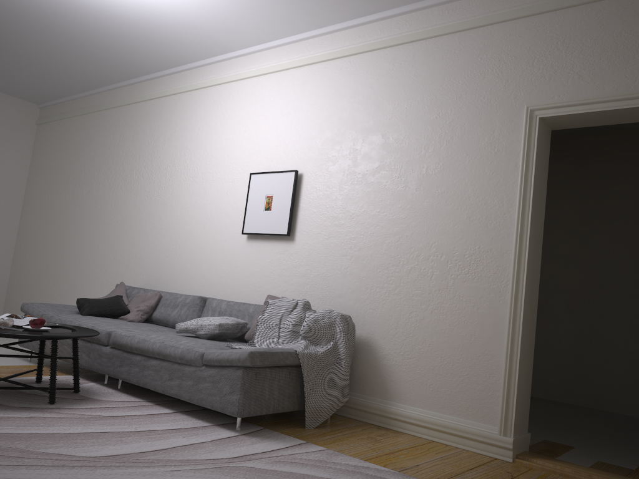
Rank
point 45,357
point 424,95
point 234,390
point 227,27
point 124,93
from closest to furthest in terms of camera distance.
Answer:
point 234,390
point 45,357
point 424,95
point 227,27
point 124,93

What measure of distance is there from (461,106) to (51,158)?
6.22 meters

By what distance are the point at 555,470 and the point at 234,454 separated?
1841 mm

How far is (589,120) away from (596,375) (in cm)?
374

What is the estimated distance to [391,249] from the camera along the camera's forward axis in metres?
4.13

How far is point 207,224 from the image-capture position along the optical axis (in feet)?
17.9

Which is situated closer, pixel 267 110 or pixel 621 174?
pixel 267 110

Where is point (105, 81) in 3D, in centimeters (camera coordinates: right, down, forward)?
(-293, -197, 686)

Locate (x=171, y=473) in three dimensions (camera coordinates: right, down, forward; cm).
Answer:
(-75, 103, 244)

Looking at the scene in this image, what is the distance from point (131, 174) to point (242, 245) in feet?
7.15

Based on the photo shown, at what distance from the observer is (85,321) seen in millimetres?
4510

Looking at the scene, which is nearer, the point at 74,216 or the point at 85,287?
the point at 85,287

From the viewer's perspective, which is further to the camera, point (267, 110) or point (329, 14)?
point (267, 110)

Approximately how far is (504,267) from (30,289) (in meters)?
6.59

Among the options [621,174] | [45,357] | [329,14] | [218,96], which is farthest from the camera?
[621,174]

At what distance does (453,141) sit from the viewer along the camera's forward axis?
396 cm

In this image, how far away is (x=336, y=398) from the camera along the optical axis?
373 centimetres

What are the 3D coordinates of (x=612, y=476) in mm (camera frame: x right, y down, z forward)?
(1548, 1349, 3157)

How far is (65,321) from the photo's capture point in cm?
456

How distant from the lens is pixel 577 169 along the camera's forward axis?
670 centimetres

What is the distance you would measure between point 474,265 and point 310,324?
120cm

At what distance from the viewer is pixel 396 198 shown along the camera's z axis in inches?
164

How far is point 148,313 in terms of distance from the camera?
5.05 m
